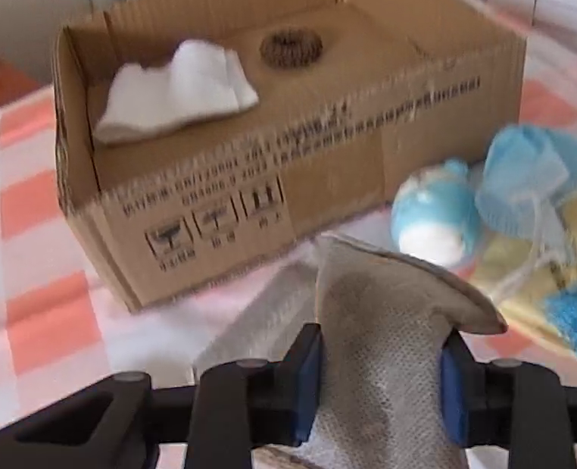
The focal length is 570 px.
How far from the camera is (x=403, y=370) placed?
0.133 m

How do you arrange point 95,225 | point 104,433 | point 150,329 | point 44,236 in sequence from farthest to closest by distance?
point 44,236
point 150,329
point 95,225
point 104,433

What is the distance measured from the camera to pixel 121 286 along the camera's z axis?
270 mm

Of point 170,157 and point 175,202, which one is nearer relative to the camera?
point 175,202

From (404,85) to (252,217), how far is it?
98mm

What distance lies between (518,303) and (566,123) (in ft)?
0.538

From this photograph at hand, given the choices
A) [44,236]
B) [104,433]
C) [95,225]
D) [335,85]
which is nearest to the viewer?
[104,433]

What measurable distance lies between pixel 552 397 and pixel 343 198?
218 millimetres

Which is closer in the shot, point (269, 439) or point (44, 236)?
point (269, 439)

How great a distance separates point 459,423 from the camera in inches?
3.88

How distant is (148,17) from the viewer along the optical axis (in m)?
0.429

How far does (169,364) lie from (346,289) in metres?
0.150

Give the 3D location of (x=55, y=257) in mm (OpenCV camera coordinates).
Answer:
(-145, 15, 330)

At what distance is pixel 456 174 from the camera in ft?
0.881

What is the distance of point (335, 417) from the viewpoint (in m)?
0.132

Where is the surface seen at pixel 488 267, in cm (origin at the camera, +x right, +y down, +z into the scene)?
(9.7, 1.7, 26.4)

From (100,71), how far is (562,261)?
14.83 inches

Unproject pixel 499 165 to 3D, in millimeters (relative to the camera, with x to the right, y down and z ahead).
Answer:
(94, -30, 238)

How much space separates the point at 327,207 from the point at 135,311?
0.115m

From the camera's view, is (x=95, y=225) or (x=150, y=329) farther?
(x=150, y=329)

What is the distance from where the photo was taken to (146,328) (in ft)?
0.937

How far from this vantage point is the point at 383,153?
0.936 ft

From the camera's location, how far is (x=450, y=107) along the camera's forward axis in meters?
0.283
